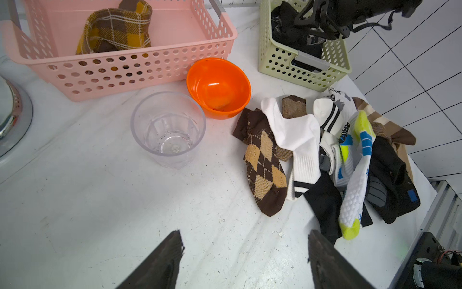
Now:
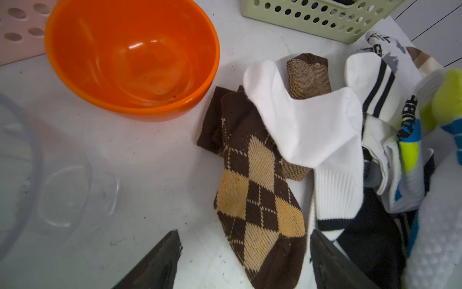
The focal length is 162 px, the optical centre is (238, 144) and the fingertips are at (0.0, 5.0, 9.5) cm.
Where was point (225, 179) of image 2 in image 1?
[250, 147]
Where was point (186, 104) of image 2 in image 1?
[231, 113]
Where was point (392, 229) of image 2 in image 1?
[337, 195]
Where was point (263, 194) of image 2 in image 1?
[265, 161]
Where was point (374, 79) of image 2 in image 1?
[329, 112]
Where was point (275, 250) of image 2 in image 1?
[270, 192]
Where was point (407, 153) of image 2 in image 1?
[343, 151]
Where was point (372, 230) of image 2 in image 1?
[324, 194]
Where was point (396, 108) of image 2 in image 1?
[339, 128]
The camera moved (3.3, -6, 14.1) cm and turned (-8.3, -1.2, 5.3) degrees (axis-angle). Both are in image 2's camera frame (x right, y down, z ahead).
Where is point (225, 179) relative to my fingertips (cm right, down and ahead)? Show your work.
Match in image 1: (250, 147)
Lens distortion: small
Without the rotation = (250, 147) rotated by (8.3, 1.2, -5.3) degrees = (253, 122)
Parallax in y = 122 - 179 = -57 px
Pixels from centre = 122 - 144 = -22 px
Depth = (focal length * move down - pixels from centre * move ahead) / parallax = (162 * (-6) - (-22) * 14.1) / (-57) = (-972 - (-310.2)) / (-57) = -661.8 / (-57) = 11.6 cm
Right of the camera: about -0.9 cm
Down from the camera: about 2.3 cm
From the fingertips = (right, down, depth) - fingertips = (-0.9, 2.3, 11.6) - (0.0, 5.0, 9.5) = (-0.9, -2.7, 2.1) cm
Between the fingers? no
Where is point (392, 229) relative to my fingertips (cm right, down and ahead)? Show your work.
Match in image 1: (337, 195)
Lens distortion: small
Without the rotation = (337, 195) rotated by (8.3, 1.2, -5.3) degrees = (342, 161)
Parallax in y = 161 - 229 = -68 px
Pixels from centre = 161 - 144 = 17 px
Depth = (focal length * move down - pixels from centre * move ahead) / parallax = (162 * (-6) - 17 * 14.1) / (-68) = (-972 - 239.7) / (-68) = -1211.7 / (-68) = 17.8 cm
Right of the camera: about 16.9 cm
Down from the camera: about 8.7 cm
From the fingertips = (right, down, depth) - fingertips = (16.9, 8.7, 17.8) - (0.0, 5.0, 9.5) = (16.9, 3.7, 8.3) cm
Between the fingers? no
